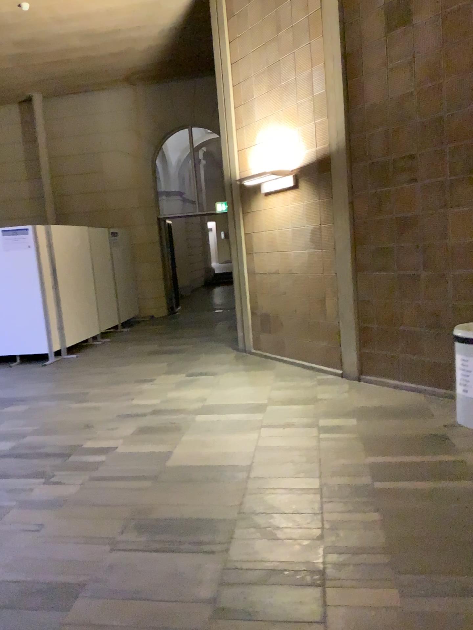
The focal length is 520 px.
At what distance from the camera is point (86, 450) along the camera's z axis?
389cm

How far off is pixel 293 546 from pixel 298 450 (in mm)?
1150

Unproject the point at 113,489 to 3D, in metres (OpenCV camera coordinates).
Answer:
(-0.75, 1.12, 3.22)

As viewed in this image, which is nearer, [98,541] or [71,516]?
[98,541]

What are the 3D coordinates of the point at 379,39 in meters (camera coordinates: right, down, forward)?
(1.25, -2.33, 4.53)

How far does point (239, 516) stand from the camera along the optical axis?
2.81 meters

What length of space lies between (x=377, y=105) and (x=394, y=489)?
10.8 ft

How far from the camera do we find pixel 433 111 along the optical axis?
4.22 meters

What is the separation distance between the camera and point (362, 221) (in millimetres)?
4910

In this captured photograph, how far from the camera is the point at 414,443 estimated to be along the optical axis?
141 inches

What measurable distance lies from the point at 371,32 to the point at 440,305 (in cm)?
246

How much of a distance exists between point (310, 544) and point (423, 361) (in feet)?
8.39

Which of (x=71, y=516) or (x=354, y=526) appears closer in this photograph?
(x=354, y=526)

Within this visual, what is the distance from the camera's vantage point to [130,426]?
4355mm

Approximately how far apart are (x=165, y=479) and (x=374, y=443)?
1457mm

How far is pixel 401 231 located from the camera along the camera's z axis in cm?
461

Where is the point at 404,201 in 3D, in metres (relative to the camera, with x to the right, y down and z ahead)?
(1.47, -0.93, 4.55)

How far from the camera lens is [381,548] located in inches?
95.4

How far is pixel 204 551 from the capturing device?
2.51 meters

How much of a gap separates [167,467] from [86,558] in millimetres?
1016
